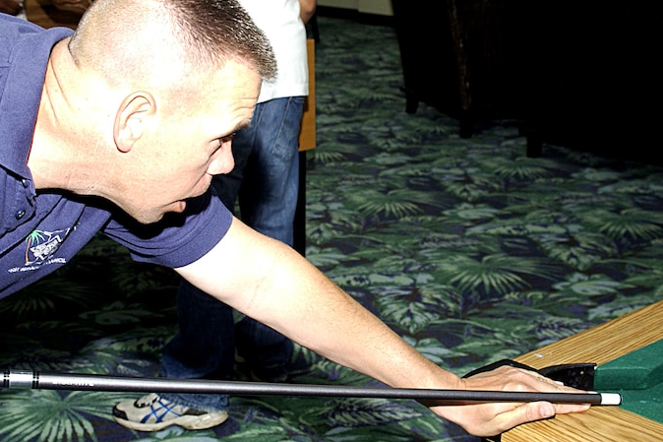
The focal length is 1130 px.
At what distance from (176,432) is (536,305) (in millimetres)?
1447

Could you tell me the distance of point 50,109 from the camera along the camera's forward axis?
1362 millimetres

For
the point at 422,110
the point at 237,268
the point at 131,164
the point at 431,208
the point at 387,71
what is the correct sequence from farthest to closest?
the point at 387,71 > the point at 422,110 > the point at 431,208 > the point at 237,268 > the point at 131,164

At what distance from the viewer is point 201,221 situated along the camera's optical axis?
1.63 metres

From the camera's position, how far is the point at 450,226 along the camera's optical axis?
15.8 feet

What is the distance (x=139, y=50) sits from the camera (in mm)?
1313

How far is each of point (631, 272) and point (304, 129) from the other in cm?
138

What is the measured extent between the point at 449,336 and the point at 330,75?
194 inches

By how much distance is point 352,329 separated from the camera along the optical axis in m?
1.73

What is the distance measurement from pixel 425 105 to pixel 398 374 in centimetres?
571

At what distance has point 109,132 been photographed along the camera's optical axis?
134cm

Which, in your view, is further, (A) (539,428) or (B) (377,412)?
(B) (377,412)

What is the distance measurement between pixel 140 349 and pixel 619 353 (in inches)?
83.1

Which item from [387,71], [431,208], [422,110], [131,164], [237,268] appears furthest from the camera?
[387,71]

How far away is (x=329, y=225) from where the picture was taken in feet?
15.8

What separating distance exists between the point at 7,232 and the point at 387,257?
3068 millimetres

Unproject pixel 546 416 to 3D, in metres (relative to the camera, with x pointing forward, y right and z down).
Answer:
(1.57, 0.29, 0.27)

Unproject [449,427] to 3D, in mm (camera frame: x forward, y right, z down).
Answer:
(3073, 317, 557)

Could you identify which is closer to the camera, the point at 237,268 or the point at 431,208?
the point at 237,268

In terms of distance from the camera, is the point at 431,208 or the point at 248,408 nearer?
the point at 248,408

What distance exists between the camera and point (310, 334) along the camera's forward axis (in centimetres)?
173

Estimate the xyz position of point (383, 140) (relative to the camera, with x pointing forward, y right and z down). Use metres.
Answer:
(6.37, 0.29, -0.46)

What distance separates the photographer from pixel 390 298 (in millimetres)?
3966
